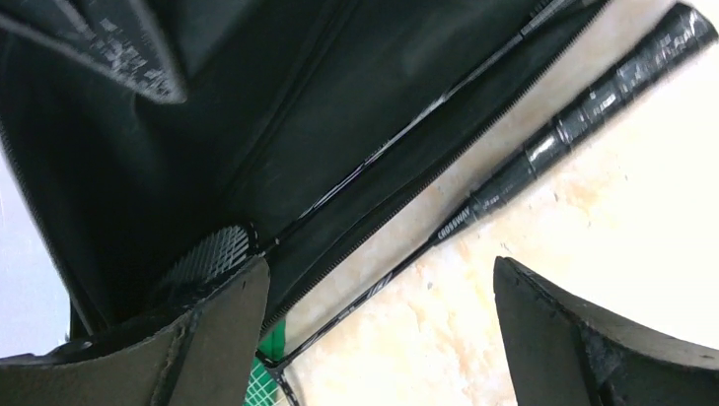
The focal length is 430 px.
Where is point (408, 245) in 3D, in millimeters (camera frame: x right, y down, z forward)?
(41, 35, 346)

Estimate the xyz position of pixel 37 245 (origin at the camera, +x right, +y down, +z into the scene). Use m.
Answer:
(-0.363, 0.049, 0.494)

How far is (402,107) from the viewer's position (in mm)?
278

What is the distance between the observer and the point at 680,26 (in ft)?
0.713

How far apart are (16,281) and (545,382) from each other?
56.4cm

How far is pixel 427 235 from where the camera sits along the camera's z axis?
33.6 cm

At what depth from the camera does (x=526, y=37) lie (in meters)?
0.238

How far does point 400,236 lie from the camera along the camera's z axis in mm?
349

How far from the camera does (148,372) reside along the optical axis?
7.4 cm

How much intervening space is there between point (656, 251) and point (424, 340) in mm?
179

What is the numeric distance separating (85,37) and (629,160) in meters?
0.283

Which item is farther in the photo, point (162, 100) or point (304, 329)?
point (304, 329)

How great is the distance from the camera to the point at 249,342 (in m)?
0.127

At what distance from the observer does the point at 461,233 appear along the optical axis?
320 millimetres

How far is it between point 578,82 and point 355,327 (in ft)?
0.863

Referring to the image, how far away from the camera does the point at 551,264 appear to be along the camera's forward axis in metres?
0.285

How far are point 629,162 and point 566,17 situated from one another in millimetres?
101

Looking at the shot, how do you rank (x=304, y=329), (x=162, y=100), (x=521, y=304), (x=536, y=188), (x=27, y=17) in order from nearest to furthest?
(x=521, y=304)
(x=27, y=17)
(x=162, y=100)
(x=536, y=188)
(x=304, y=329)

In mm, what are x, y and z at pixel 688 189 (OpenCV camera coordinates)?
(195, -8, 240)

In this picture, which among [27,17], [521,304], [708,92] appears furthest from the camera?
[708,92]

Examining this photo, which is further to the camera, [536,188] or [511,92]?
[536,188]

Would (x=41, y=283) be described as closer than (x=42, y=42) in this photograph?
No

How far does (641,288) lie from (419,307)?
0.520 feet
